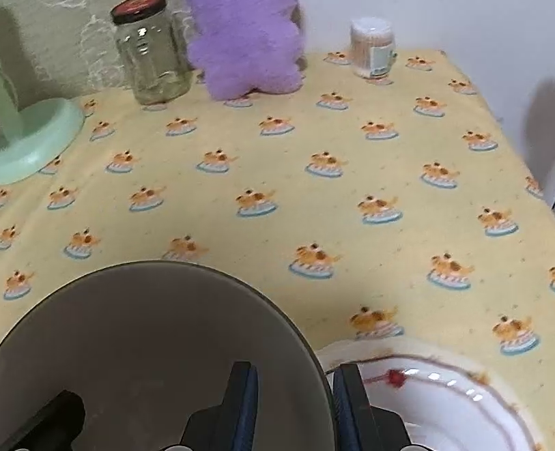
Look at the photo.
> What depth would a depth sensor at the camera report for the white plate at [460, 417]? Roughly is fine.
22 cm
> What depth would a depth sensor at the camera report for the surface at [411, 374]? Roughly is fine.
23 cm
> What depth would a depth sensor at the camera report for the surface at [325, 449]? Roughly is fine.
10 cm
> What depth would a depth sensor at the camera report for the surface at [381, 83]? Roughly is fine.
51 cm
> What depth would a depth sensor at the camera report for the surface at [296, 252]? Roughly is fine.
36 cm
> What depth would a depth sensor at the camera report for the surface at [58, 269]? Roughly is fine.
37 cm
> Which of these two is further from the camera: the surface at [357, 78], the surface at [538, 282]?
The surface at [357, 78]
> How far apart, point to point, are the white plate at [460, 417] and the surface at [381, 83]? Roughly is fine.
42 cm
